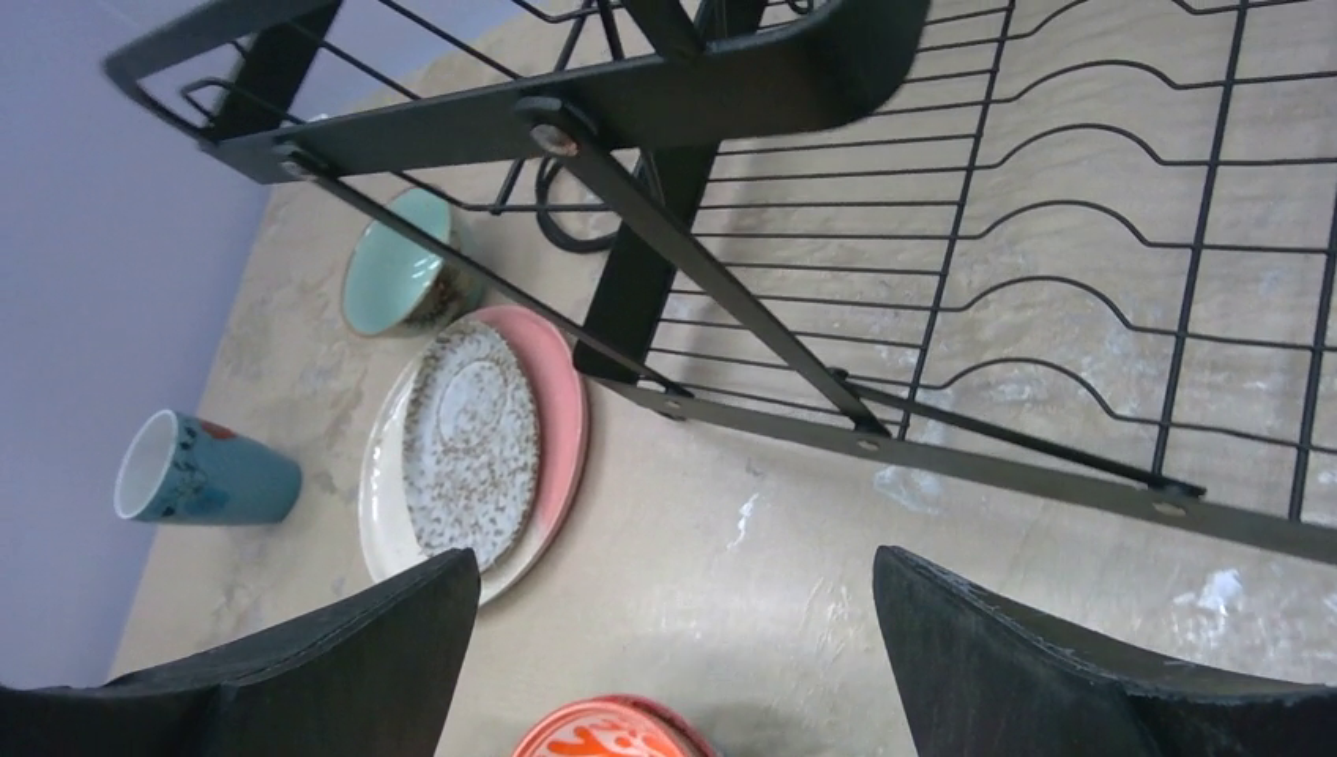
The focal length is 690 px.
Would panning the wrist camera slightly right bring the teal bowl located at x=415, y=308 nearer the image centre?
No.
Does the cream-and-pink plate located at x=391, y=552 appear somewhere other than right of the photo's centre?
Yes.
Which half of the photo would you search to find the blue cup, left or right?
Left.
